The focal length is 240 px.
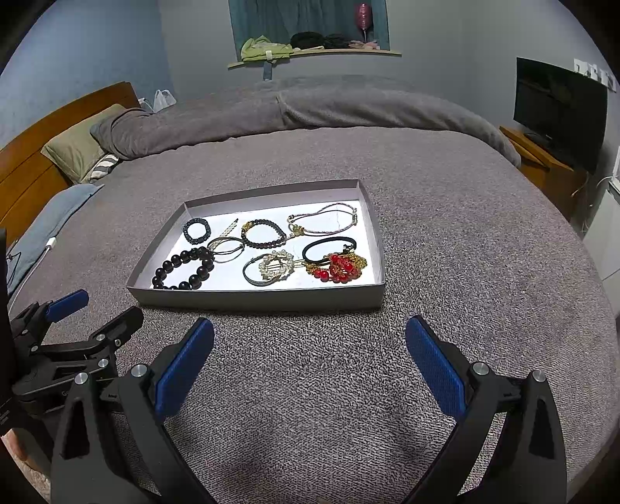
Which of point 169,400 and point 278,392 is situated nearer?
point 169,400

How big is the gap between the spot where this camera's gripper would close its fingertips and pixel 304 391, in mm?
88

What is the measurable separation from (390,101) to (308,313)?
70.7 centimetres

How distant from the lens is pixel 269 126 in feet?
2.318

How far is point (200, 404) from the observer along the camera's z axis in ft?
0.551

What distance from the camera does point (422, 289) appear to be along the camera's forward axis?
0.214 meters

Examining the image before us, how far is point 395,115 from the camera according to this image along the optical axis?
61.2 cm

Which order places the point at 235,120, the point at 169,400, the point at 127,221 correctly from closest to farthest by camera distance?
the point at 169,400
the point at 127,221
the point at 235,120

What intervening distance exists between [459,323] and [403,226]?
0.489 feet

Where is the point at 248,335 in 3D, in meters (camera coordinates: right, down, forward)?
(-0.054, 0.076, 0.208)

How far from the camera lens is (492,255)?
225 millimetres

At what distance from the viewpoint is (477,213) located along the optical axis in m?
0.289

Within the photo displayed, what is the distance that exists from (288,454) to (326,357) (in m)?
0.092

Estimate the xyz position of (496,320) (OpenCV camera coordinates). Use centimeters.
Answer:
(18.9, 6.6, 17.5)

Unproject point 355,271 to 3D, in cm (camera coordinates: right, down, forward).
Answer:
(4.9, 1.9, 24.0)

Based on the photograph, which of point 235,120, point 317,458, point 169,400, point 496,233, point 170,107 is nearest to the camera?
point 169,400

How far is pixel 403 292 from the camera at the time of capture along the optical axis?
0.712 feet

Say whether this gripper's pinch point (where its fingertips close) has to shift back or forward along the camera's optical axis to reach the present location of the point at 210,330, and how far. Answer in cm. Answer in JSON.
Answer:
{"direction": "back", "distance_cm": 2.2}

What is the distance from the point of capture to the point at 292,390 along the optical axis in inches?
6.85

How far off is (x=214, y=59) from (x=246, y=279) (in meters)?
2.515

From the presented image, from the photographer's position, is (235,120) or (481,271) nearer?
(481,271)

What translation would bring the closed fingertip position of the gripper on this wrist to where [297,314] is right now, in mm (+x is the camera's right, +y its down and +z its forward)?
(-10, 20, 89)

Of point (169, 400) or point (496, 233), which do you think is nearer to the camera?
point (169, 400)

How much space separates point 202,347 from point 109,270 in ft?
1.246

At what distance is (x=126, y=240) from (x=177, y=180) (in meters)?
0.236

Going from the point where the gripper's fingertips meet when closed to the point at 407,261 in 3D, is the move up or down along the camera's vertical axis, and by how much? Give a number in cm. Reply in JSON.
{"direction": "up", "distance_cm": 2.8}

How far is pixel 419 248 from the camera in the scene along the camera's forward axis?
0.256m
